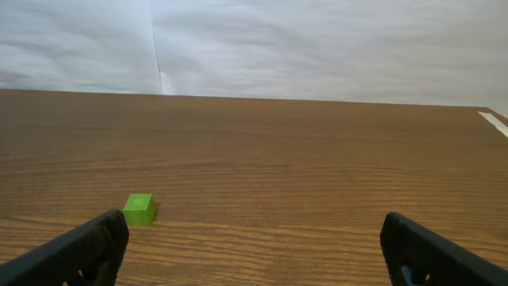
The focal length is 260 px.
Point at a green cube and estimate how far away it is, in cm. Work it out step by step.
Location: (140, 206)
Edges: (139, 194), (139, 225)
Apparent size = 225 − 194 = 31 px
Actual size ≈ 3.6 cm
Depth = focal length × actual size / apparent size = 260 × 3.6 / 31 = 30.2 cm
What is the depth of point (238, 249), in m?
0.282
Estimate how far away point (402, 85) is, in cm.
61.0
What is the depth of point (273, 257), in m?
0.274
